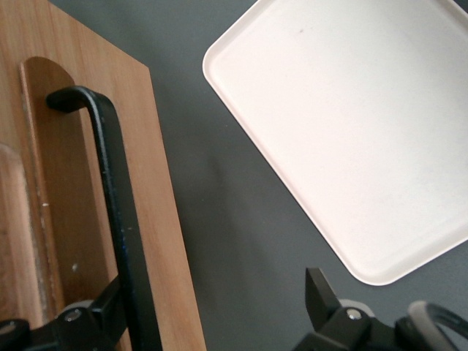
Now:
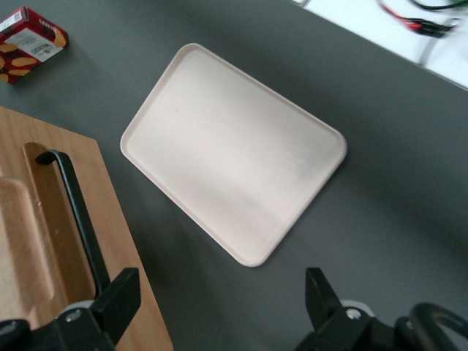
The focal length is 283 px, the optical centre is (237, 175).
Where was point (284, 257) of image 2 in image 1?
[421, 286]
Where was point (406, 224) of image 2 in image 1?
out of view
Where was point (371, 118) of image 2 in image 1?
out of view
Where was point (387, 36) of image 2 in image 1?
out of view
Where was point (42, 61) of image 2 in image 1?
out of view
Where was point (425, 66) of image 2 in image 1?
out of view
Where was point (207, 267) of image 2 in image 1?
[297, 264]
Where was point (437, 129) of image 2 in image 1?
out of view
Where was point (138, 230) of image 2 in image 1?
[206, 188]
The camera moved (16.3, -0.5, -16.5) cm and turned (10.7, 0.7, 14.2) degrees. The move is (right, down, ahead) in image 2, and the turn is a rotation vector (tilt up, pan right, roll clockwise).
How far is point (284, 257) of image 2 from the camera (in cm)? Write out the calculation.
In image 1: (421, 286)
Lens distortion: small
Corrected for the turn = (421, 286) rotated by (-10.7, -0.7, -14.2) degrees = (460, 296)
Shift in x = 460 - 284 = 176 px
Pixels from centre = 460 - 237 = 223 px
Depth = (focal length * move right - pixels from centre * move ahead) / shift = (283 * 16.3 - 223 * (-16.5)) / 176 = (4612.9 - (-3679.5)) / 176 = 8292.4 / 176 = 47.1 cm
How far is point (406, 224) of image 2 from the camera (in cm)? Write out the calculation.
In image 1: out of view, so can't triangulate
Depth ~ 41.3 cm
